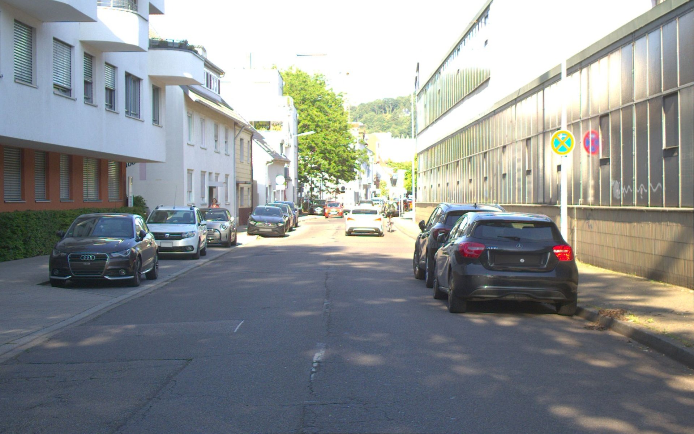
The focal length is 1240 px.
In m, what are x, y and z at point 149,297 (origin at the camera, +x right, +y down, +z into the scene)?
(-3.25, 1.39, 20.58)

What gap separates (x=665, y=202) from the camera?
2152 cm

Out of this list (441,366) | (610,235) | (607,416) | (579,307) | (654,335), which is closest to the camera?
(607,416)

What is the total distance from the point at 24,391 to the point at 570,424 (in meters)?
4.75

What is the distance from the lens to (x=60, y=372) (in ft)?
38.3

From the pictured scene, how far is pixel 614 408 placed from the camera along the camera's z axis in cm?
949

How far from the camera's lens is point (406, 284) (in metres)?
23.5

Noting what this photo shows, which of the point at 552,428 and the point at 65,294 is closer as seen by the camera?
the point at 552,428

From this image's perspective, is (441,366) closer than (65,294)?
Yes

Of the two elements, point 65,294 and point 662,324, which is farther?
point 65,294

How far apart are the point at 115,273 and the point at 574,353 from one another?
12341mm

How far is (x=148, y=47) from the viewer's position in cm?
3916

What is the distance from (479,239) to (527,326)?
1.67 metres

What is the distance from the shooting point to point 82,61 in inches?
1430

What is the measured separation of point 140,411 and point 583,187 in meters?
20.9

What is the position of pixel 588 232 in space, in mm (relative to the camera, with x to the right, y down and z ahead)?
(5468, 443, 27770)

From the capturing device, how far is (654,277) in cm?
2178

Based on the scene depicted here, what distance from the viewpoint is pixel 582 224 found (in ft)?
93.5

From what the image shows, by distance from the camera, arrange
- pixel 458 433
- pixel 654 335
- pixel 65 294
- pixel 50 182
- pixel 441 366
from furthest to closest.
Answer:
pixel 50 182 > pixel 65 294 > pixel 654 335 > pixel 441 366 > pixel 458 433

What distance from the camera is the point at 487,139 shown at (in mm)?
48727

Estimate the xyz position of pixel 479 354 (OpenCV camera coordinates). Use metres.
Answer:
(1.41, 1.46, 12.88)

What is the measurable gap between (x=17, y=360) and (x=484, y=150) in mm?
37807

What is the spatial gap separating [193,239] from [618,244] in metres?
14.1
